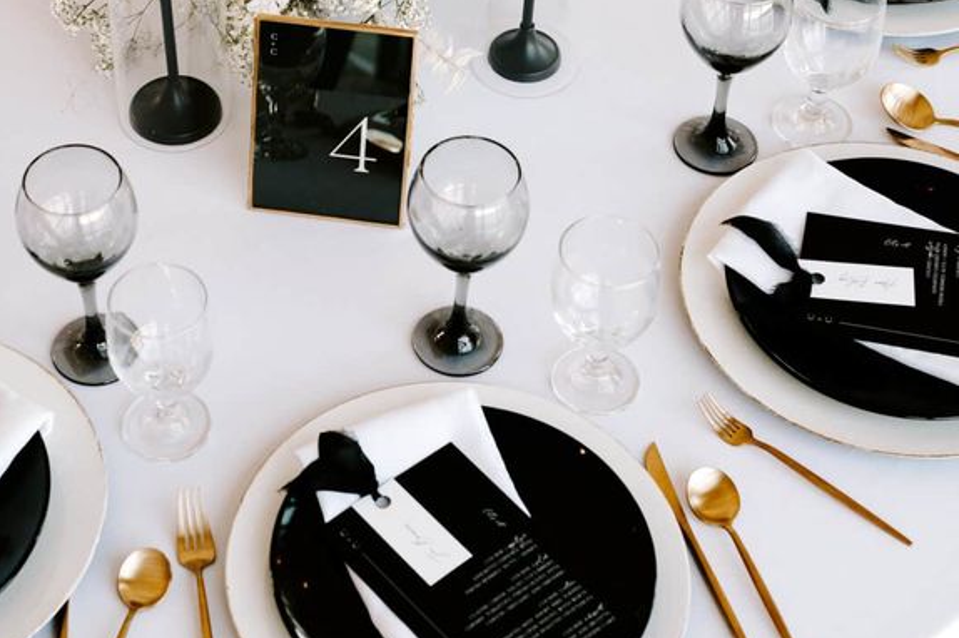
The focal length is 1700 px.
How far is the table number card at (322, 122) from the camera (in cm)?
155.1
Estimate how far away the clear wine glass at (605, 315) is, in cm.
145.9
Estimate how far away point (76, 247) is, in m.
1.452
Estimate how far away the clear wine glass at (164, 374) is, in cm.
142.1
